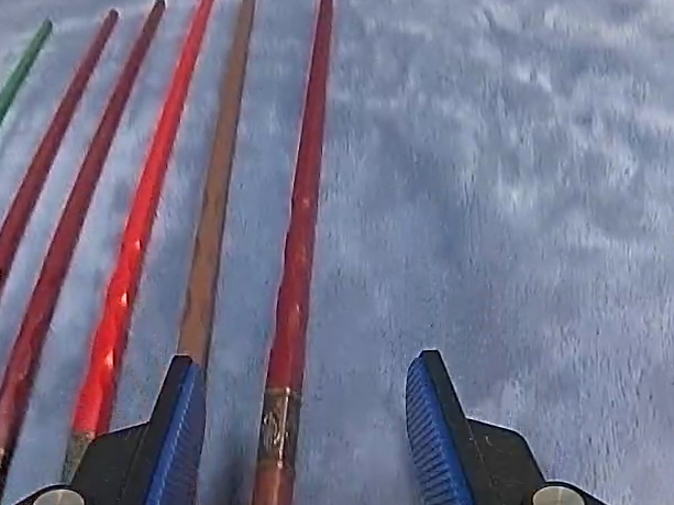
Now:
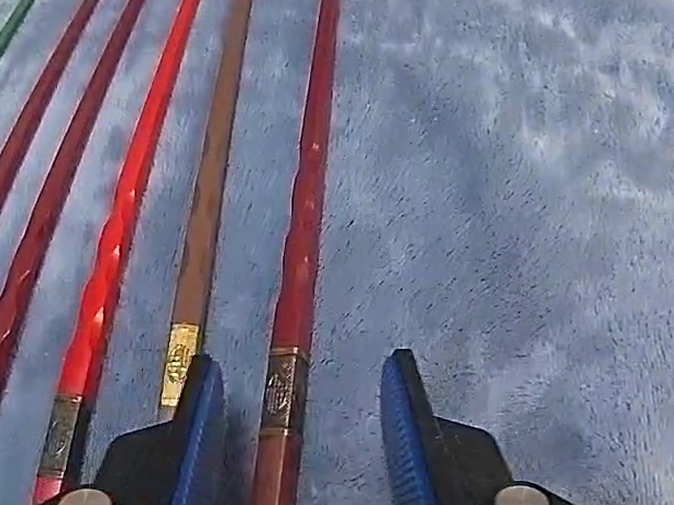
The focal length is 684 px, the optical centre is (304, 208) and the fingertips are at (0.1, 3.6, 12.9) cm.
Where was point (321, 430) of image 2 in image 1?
[311, 462]
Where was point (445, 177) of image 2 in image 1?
[426, 229]
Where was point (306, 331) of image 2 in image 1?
[297, 372]
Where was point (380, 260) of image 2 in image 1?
[366, 306]
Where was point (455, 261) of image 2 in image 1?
[434, 307]
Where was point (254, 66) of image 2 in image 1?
[249, 122]
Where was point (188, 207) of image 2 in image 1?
[189, 257]
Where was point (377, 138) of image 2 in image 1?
[363, 192]
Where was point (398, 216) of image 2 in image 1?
[382, 266]
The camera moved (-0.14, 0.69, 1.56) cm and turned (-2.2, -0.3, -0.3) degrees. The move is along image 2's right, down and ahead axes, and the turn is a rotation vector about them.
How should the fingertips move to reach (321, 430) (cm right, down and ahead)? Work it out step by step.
Match in image 1: (311, 462)
Lens distortion: small
With the camera's turn undone = (311, 462) rotated by (2.2, 0.3, 0.3) degrees = (313, 433)
Parallax in x = 313 - 321 = -8 px, too small to triangulate
Estimated depth: about 13.6 cm
Right of the camera: about 0.4 cm
Down from the camera: about 4.6 cm
Offset = (right, down, depth) - fingertips = (0.4, 4.6, 13.6) - (0.1, 3.6, 12.9) = (0.3, 1.0, 0.7) cm
Between the fingers? maybe
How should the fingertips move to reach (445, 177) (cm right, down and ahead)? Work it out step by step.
Match in image 1: (426, 229)
Lens distortion: too large to triangulate
Estimated depth: about 17.1 cm
Right of the camera = (x - centre x) * depth / focal length = (445 - 304) * 17.1 / 684 = 3.5 cm
Down from the camera = (y - centre y) * depth / focal length = (177 - 208) * 17.1 / 684 = -0.8 cm
Offset = (right, down, depth) - fingertips = (3.5, -0.8, 17.1) - (0.1, 3.6, 12.9) = (3.4, -4.4, 4.2) cm
Between the fingers? no
